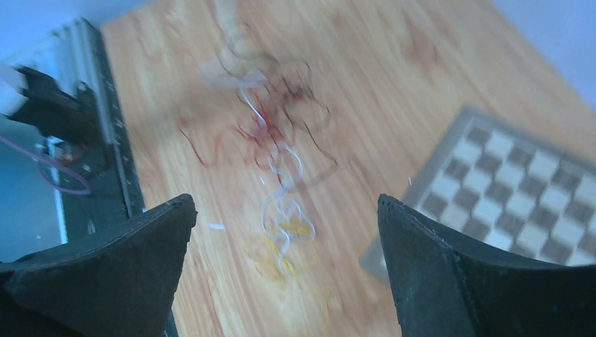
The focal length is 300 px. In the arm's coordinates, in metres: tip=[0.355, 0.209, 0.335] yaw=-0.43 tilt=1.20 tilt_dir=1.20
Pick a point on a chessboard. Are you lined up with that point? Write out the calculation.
Chessboard: at (502, 186)
Where the gripper would land, going straight down: (325, 244)
Error right in the picture ≈ 0.246 m
Error up in the picture ≈ 0.073 m
Picture right, in the arm's axes = (cos(yaw), sin(yaw)) = (cos(-0.43), sin(-0.43)) = (0.909, -0.417)
Picture up, in the arm's axes = (-sin(yaw), cos(yaw)) = (0.417, 0.909)
Move = error right · picture right + error up · picture up = 0.246 · (0.909, -0.417) + 0.073 · (0.417, 0.909) = (0.254, -0.036) m
Target = tip + move = (0.355, 0.209) + (0.254, -0.036) = (0.609, 0.173) m
Distance to move = √(0.254² + (-0.036)²) = 0.257 m
Lined up (within 0.02 m)? 0.257 ≥ 0.02, so no
